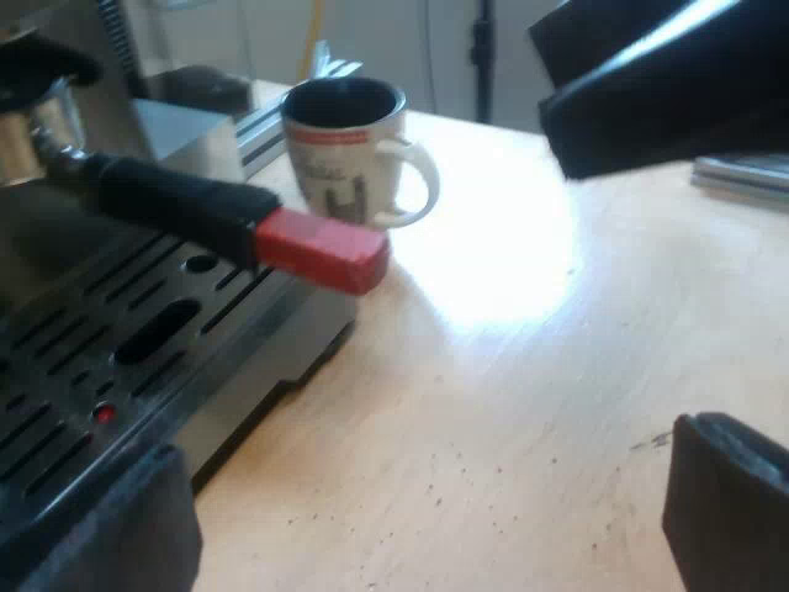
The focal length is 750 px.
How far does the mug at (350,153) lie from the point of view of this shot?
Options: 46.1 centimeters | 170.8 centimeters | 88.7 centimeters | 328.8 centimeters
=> 46.1 centimeters
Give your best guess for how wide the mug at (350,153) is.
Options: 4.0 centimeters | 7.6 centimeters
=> 7.6 centimeters
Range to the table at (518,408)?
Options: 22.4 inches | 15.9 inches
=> 15.9 inches
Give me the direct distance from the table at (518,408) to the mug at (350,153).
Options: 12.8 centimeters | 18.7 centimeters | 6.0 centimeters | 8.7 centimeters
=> 18.7 centimeters
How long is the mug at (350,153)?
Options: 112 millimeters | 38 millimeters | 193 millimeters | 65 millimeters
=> 112 millimeters
